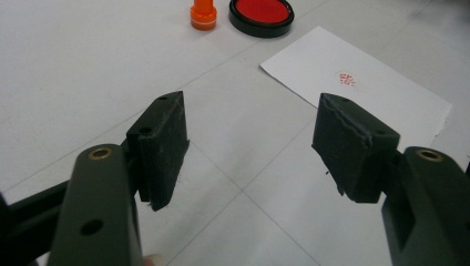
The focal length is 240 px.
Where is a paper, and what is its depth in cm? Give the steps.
Position in the image: (320, 65)
Opposite edges: (286, 49), (436, 134)
Apparent span = √((436 - 286)² + (134 - 49)²) = 172 px
Real span ≈ 14.5 cm
Depth = focal length × real span / apparent span = 240 × 14.5 / 172 = 20.2 cm
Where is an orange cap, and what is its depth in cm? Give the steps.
Position in the image: (210, 13)
Opposite edges: (191, 14), (215, 14)
Apparent span = 215 - 191 = 24 px
Real span ≈ 2.3 cm
Depth = focal length × real span / apparent span = 240 × 2.3 / 24 = 23.0 cm
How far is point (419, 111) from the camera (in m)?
0.205
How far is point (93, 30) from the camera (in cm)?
21.2
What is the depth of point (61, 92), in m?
0.169
